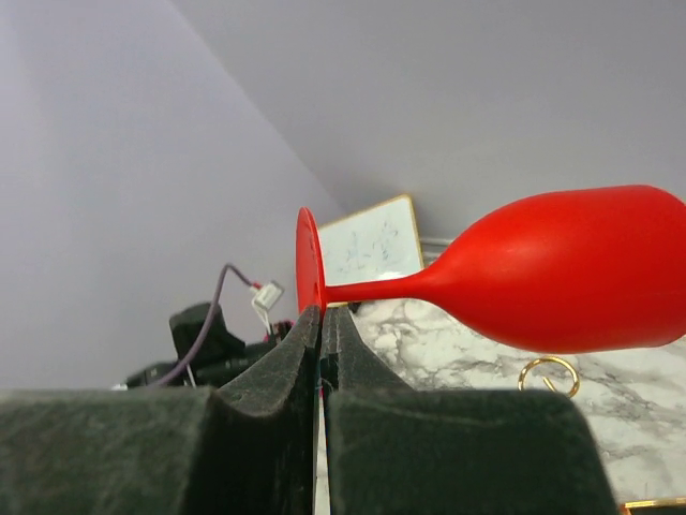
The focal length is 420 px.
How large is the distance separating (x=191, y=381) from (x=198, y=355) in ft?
0.112

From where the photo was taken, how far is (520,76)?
57.8cm

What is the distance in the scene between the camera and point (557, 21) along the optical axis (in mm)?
496

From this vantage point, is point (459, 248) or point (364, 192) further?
point (364, 192)

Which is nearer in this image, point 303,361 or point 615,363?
point 303,361

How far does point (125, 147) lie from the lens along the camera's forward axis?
0.826m

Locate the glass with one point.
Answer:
(568, 269)

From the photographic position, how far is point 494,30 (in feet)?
1.793

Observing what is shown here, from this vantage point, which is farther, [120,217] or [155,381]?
[120,217]

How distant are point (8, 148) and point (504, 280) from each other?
863 millimetres

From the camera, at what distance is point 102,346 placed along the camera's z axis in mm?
821

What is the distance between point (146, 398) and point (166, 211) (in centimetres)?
92.7

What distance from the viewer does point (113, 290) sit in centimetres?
82.7

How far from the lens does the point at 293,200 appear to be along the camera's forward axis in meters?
1.074

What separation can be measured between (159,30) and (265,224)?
461 millimetres

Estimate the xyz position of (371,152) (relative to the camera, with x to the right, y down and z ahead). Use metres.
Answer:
(0.056, -0.227, 0.901)

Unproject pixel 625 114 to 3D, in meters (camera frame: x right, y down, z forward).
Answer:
(0.362, -0.187, 0.538)

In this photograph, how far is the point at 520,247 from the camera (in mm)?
169
